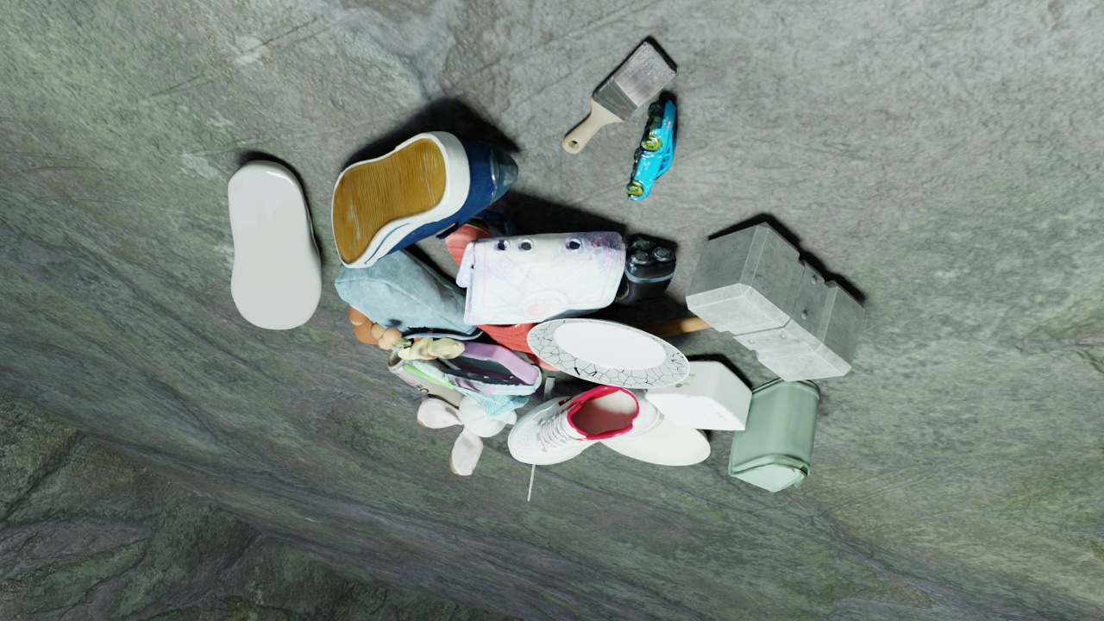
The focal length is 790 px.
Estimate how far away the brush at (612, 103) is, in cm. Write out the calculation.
Opposite edges: (566, 151), (664, 53)
Actual size across the line of sight ≈ 11.8 cm
Size in the image = √((664 − 566)² + (151 − 53)²) = 139 px
Distance = focal length × actual size / size in the image = 790 × 11.8 / 139 = 67.1 cm
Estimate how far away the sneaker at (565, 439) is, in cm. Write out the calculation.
Opposite edges: (508, 450), (643, 397)
Actual size across the line of sight ≈ 19.6 cm
Size in the image = √((643 − 508)² + (450 − 397)²) = 145 px
Distance = focal length × actual size / size in the image = 790 × 19.6 / 145 = 106.8 cm
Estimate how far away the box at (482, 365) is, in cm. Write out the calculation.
Opposite edges: (435, 360), (543, 377)
Actual size across the line of sight ≈ 15.0 cm
Size in the image = √((543 − 435)² + (377 − 360)²) = 109 px
Distance = focal length × actual size / size in the image = 790 × 15.0 / 109 = 108.7 cm
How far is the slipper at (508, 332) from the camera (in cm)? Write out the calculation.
Opposite edges: (472, 224), (542, 368)
Actual size across the line of sight ≈ 19.3 cm
Size in the image = √((542 − 472)² + (368 − 224)²) = 160 px
Distance = focal length × actual size / size in the image = 790 × 19.3 / 160 = 95.3 cm
